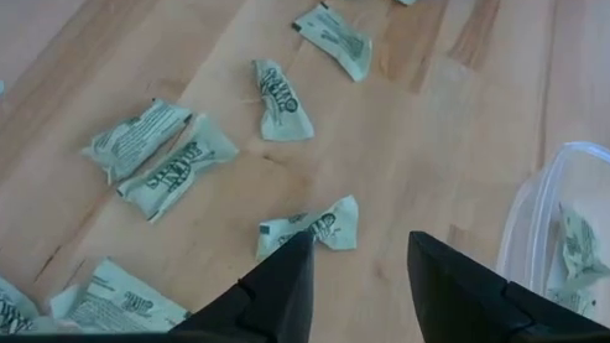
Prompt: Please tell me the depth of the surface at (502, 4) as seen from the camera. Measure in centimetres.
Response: 34.0

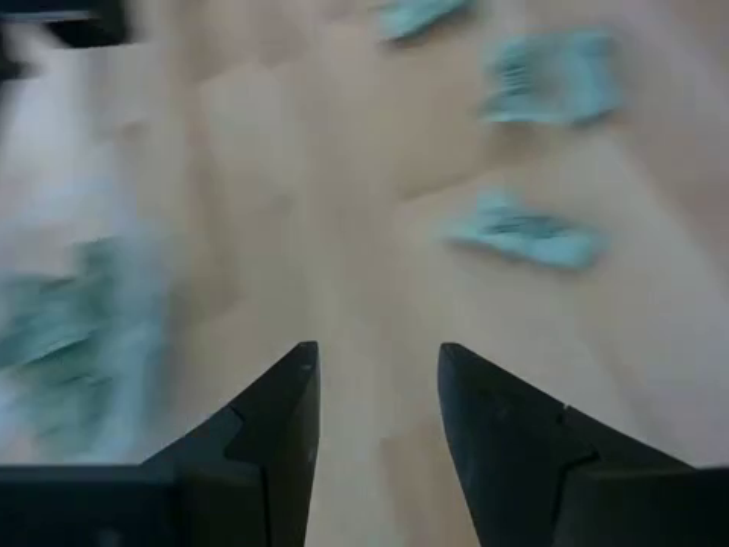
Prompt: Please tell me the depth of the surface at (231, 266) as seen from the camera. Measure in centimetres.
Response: 24.2

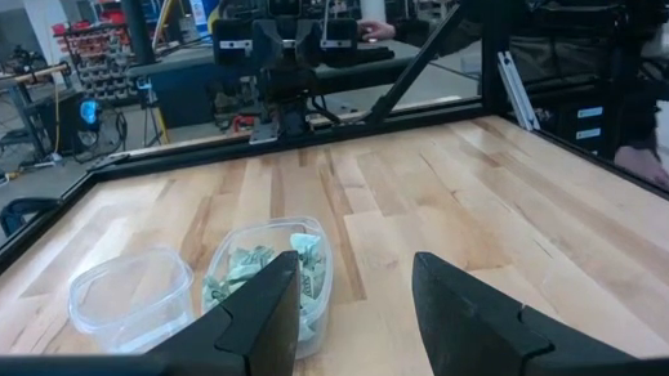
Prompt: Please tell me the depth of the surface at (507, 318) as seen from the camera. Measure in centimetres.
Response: 7.0

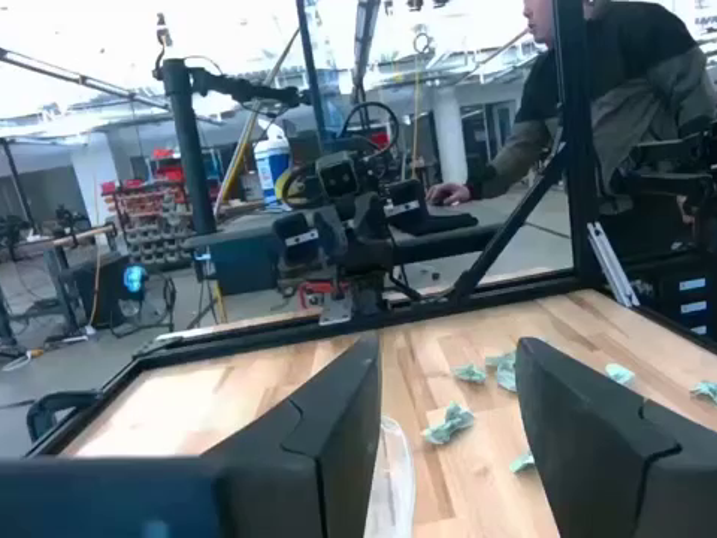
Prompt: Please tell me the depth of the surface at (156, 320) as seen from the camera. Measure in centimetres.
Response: 377.1

